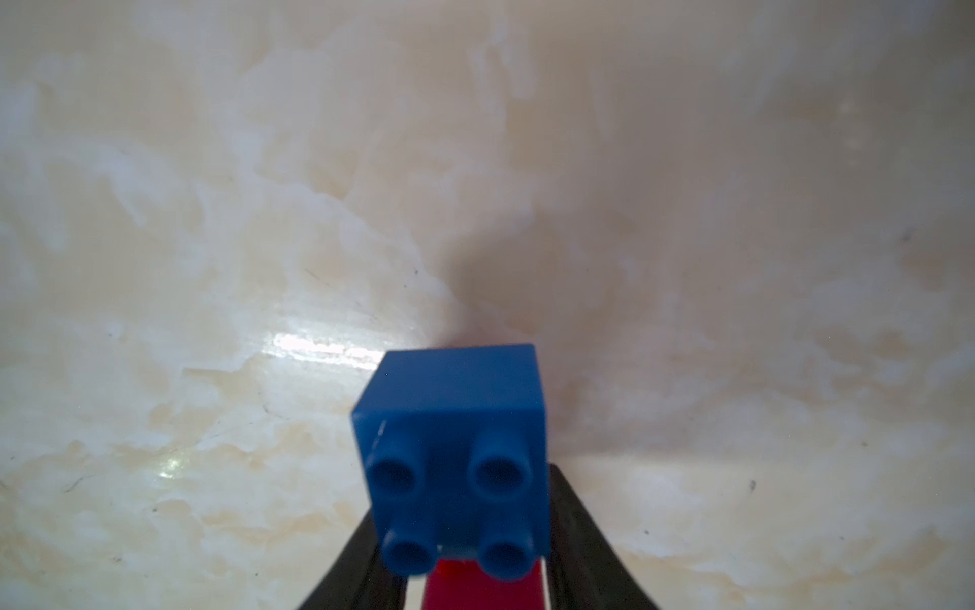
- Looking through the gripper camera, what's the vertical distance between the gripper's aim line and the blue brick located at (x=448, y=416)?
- 46 millimetres up
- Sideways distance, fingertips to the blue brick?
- 5 millimetres left
